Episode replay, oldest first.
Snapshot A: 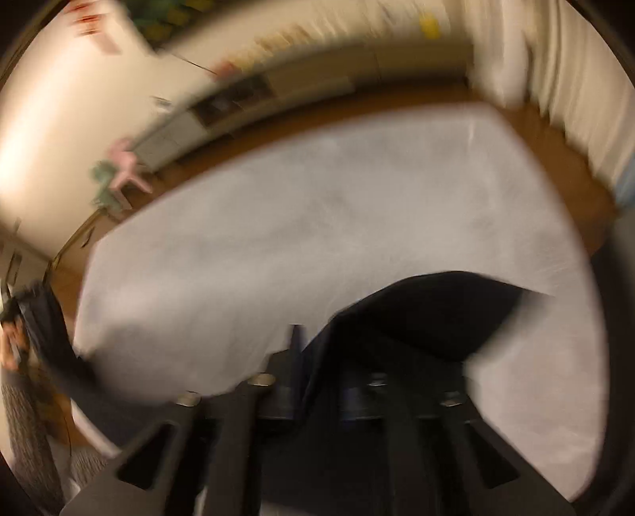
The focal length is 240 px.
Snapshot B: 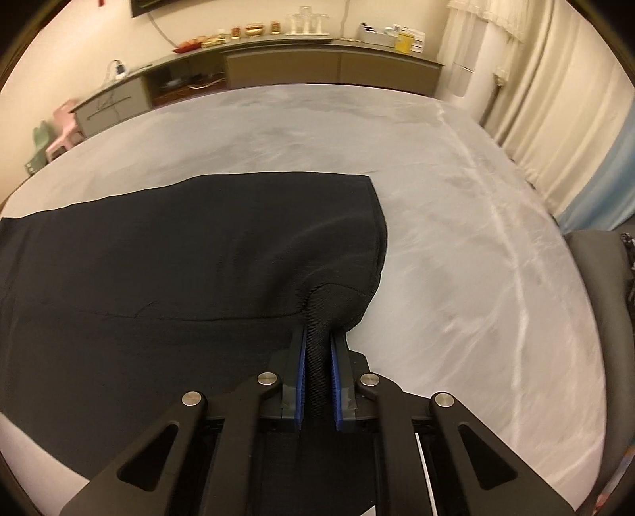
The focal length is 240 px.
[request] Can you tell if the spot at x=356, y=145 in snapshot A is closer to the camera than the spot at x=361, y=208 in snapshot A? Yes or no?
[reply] no
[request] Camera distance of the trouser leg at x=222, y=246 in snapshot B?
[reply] roughly 16.3 cm
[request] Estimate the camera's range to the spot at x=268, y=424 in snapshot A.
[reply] roughly 7.1 cm
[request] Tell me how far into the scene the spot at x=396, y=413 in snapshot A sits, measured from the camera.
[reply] roughly 6.7 cm
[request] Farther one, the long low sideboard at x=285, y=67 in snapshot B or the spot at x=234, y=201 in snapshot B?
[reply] the long low sideboard at x=285, y=67 in snapshot B
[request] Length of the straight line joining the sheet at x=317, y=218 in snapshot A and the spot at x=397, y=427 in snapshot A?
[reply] roughly 34.1 cm
